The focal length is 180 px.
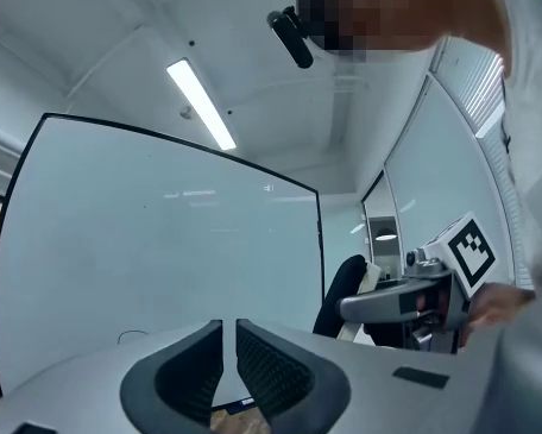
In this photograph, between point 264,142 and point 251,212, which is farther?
point 264,142

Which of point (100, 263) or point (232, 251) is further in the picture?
point (232, 251)

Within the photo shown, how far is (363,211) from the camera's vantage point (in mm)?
2559

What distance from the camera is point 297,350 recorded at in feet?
0.212

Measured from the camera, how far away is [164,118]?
6.885 feet

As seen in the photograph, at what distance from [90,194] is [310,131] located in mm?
3148

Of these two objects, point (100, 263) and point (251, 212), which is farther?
point (251, 212)

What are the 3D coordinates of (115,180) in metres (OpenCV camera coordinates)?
(-0.415, -0.115, 0.375)

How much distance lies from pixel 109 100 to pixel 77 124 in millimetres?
2253

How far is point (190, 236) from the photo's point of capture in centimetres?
48.0

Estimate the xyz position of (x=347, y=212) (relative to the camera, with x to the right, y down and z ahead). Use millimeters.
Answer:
(1106, -79, 2594)

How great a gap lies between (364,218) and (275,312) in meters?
2.343

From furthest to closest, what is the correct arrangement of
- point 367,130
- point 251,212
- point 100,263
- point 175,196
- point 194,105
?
point 367,130 > point 194,105 > point 251,212 > point 175,196 > point 100,263

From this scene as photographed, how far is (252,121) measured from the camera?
104.89 inches

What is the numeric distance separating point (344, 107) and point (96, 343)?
332.8 cm

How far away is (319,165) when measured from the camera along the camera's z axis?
10.500 feet

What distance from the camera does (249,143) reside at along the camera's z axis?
3099 millimetres

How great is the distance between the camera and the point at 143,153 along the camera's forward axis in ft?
1.458

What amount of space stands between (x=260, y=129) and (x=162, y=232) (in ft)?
9.199

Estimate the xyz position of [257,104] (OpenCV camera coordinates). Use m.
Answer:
(-0.135, -1.596, 2.356)

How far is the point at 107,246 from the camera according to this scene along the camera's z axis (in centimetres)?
32.4

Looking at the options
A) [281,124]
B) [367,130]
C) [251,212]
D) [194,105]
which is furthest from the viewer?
[281,124]

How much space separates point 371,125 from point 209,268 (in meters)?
2.375
